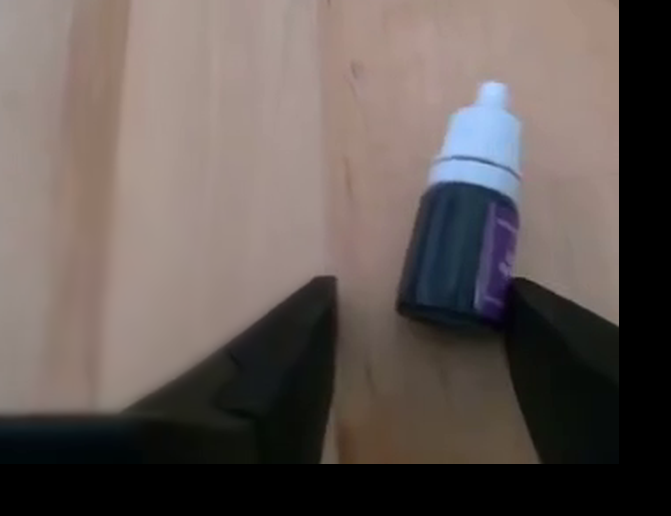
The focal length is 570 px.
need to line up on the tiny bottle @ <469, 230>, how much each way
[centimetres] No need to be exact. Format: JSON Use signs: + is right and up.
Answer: {"right_cm": 1, "up_cm": 2}
